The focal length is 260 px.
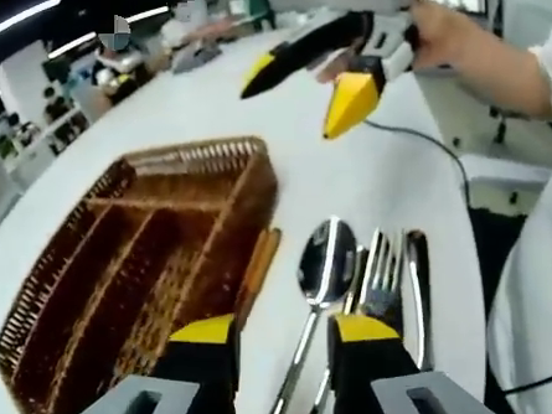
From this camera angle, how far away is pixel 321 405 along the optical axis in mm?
138

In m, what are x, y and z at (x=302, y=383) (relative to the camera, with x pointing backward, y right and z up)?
(-0.156, 0.019, -0.126)

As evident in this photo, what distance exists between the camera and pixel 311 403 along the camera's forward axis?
141 mm

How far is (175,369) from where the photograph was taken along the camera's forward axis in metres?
0.07

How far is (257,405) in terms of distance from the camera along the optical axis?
0.15m

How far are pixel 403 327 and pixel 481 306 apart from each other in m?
0.07

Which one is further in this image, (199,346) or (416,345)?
(416,345)

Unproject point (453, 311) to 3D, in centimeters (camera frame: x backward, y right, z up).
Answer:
(-16.5, 14.4, -8.5)

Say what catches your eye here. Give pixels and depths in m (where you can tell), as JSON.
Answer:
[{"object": "knife", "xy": [414, 291]}, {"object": "fork", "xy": [381, 273]}, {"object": "large spoon", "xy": [307, 324], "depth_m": 0.199}, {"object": "white worktop", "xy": [184, 113]}]

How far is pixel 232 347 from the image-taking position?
0.286 feet

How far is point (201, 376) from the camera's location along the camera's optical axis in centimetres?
6.7

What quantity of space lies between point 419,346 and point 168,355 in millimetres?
169

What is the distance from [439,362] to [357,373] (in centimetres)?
13.1

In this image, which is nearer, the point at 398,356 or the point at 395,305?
the point at 398,356

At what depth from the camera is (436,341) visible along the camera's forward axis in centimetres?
15.1

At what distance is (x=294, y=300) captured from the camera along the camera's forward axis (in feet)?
0.73

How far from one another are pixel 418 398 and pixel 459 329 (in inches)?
5.85
